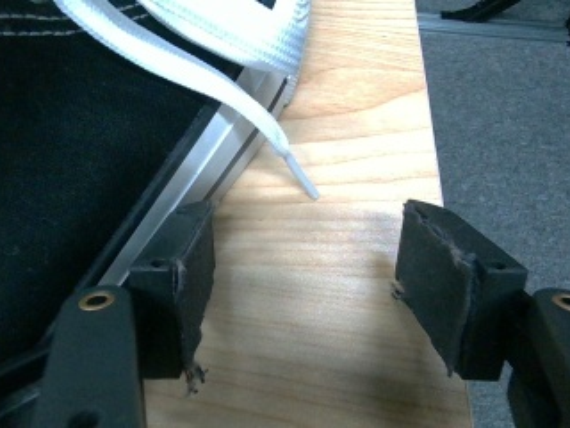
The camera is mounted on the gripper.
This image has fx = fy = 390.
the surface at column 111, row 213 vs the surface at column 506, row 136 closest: the surface at column 111, row 213
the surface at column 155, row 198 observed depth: 85 mm
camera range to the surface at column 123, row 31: 78 mm
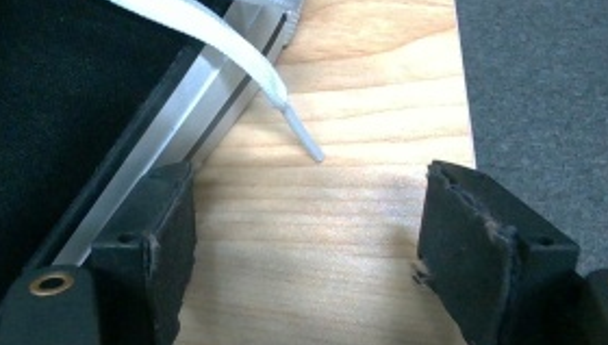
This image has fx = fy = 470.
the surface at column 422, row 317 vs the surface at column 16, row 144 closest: the surface at column 16, row 144
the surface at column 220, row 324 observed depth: 99 mm
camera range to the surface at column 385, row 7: 154 mm
